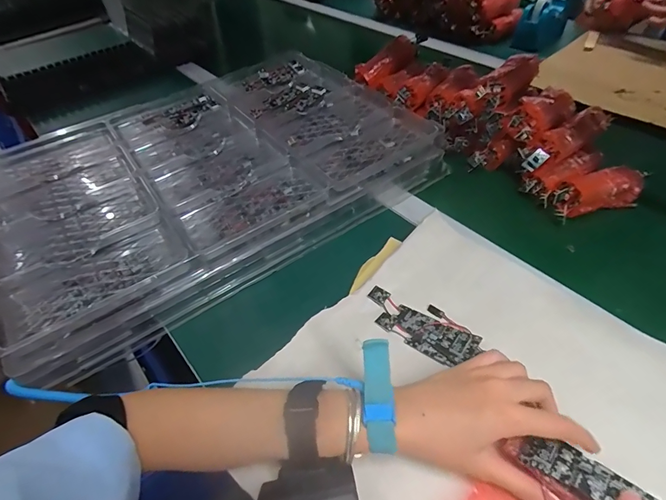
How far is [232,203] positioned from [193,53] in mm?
576

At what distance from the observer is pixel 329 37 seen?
1283 mm

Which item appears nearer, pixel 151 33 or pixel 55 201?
pixel 55 201

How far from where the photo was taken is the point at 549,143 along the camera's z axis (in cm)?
48.6

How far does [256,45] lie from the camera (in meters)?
1.439

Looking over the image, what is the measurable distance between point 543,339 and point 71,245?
0.508 meters

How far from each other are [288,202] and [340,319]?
162mm

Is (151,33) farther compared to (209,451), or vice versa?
(151,33)

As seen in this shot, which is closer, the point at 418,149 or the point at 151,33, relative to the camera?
the point at 418,149

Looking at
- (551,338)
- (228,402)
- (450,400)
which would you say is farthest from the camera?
(551,338)

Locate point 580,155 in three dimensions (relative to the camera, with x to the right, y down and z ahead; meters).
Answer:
(0.327, -0.125, 0.505)

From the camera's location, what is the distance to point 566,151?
0.482 metres

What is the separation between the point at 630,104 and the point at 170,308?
764mm

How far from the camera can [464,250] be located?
1.360 ft

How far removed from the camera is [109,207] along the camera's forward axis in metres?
0.483

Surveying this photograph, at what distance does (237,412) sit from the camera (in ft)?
1.015

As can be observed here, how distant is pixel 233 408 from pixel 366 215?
27.9cm

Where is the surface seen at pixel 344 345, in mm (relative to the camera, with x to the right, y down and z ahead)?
(12, 94, 375)

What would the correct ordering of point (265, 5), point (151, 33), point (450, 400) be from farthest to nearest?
1. point (265, 5)
2. point (151, 33)
3. point (450, 400)

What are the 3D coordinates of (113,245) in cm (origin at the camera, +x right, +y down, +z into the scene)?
(-24.6, -0.5, 42.9)

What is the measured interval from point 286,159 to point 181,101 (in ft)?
0.927

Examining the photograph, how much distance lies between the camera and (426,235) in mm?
420

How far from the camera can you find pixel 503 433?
26.5 centimetres
